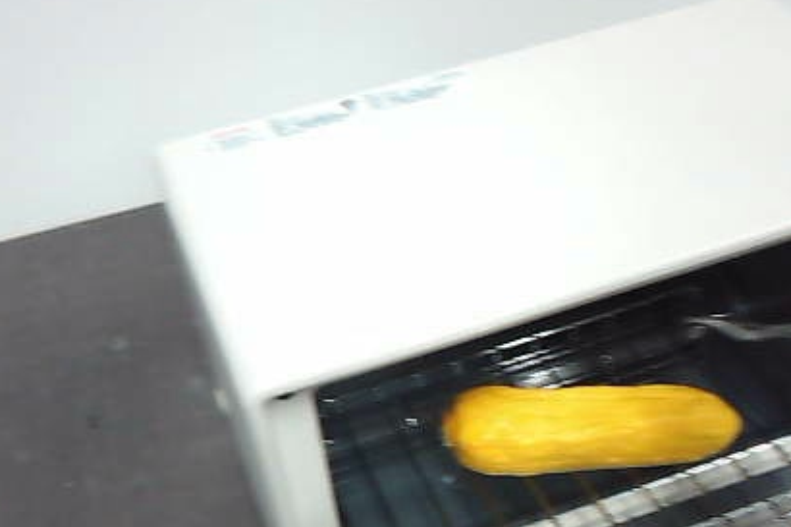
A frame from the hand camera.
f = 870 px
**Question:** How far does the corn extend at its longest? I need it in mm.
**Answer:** 138 millimetres

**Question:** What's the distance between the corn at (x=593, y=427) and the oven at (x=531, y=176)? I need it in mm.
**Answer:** 114 millimetres

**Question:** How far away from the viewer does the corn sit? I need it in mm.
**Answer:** 391 millimetres

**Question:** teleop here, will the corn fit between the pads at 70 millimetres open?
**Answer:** yes

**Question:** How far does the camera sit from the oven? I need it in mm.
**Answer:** 380 millimetres

